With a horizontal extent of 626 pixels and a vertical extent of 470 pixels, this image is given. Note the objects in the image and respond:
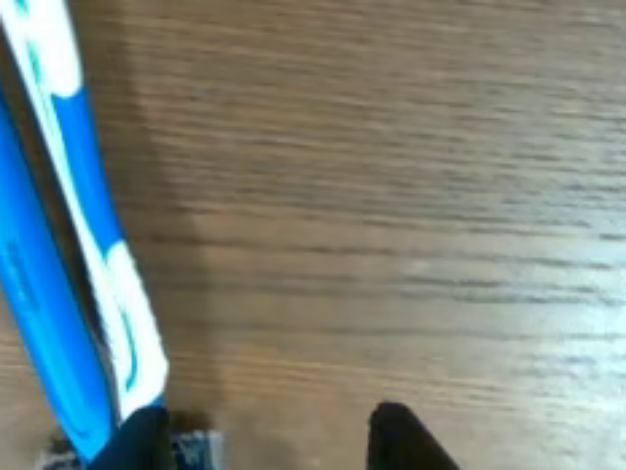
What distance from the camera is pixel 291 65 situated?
0.15m

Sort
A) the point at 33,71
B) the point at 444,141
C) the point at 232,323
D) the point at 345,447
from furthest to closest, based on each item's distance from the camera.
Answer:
the point at 345,447 > the point at 232,323 > the point at 444,141 > the point at 33,71

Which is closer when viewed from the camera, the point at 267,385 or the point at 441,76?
the point at 441,76

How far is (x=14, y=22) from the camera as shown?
137 millimetres

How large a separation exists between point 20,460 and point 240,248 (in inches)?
3.14

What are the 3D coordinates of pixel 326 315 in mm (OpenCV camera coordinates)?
(3, 17, 187)

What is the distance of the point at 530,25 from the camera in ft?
0.50

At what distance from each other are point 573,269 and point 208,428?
0.09m

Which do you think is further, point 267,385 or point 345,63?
point 267,385

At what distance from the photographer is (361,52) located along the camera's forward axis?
0.505ft

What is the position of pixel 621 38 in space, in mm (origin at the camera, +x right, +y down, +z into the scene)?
(55, -35, 154)

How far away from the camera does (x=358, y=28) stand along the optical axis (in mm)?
151

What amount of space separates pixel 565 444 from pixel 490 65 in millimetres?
101

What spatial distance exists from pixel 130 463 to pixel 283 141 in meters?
0.09

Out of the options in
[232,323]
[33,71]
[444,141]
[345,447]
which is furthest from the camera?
[345,447]

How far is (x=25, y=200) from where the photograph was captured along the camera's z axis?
155mm

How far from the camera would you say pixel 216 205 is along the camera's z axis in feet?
0.56

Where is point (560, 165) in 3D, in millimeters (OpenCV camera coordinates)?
(47, -14, 169)

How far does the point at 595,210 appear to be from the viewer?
175 millimetres

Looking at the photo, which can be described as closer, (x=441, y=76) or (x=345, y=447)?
(x=441, y=76)

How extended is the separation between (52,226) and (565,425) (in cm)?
12.4

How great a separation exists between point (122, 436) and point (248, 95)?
84 mm

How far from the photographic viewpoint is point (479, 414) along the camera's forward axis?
20.5 cm
